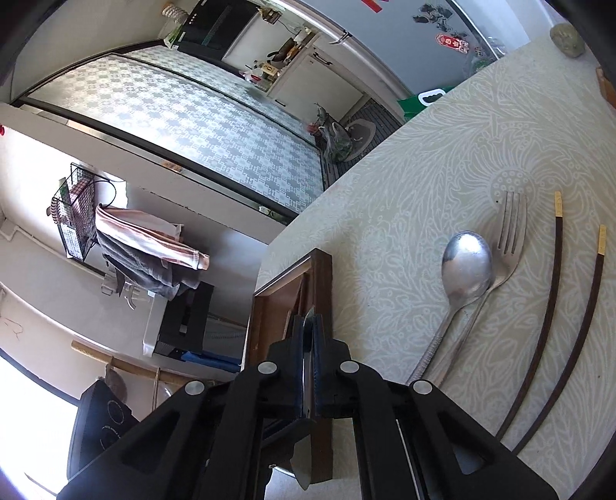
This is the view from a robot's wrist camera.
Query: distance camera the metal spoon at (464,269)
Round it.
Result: 14 cm
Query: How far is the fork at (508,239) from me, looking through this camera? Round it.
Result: 13 cm
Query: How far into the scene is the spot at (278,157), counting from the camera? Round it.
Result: 126 cm
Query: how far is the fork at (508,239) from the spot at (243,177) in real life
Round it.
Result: 100 cm
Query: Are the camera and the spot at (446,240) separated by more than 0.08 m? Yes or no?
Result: yes
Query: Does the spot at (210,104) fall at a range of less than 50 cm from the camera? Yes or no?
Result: no
